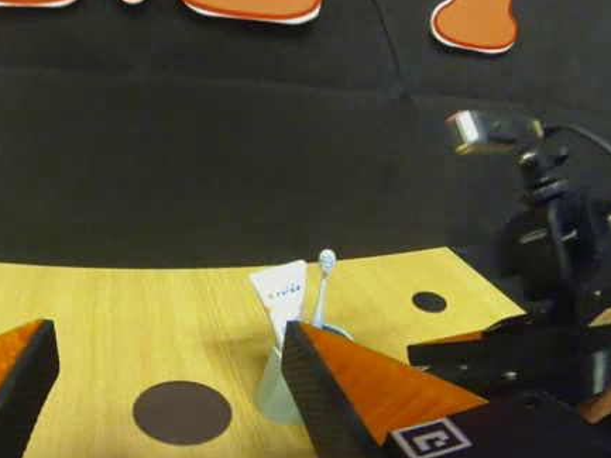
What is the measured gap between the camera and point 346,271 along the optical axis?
2.392ft

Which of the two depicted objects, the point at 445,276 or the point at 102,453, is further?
the point at 445,276

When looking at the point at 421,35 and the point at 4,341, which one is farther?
the point at 421,35

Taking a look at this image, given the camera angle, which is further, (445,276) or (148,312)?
(445,276)

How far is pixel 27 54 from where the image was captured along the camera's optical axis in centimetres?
36.4

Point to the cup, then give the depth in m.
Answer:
(275, 392), 0.432 m

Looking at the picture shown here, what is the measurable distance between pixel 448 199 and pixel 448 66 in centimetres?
26.0

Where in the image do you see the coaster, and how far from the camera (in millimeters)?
(181,412), 433 millimeters

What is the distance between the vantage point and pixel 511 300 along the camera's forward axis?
715 millimetres

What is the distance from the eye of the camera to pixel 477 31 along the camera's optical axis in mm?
540

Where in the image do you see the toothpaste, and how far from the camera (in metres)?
(280, 286), 0.389 metres

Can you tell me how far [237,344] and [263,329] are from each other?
4.8 centimetres

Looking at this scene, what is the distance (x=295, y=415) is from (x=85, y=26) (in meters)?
0.508

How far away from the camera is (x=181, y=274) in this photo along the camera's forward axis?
2.109 ft

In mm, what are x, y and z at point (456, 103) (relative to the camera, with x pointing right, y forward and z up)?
(228, 611, 188)

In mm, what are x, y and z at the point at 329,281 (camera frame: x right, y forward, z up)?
(39, 697, -92)

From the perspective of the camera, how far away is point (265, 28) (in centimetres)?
44.1

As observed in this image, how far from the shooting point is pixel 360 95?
0.542 meters

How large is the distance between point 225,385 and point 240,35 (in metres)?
0.440

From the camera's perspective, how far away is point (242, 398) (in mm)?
472
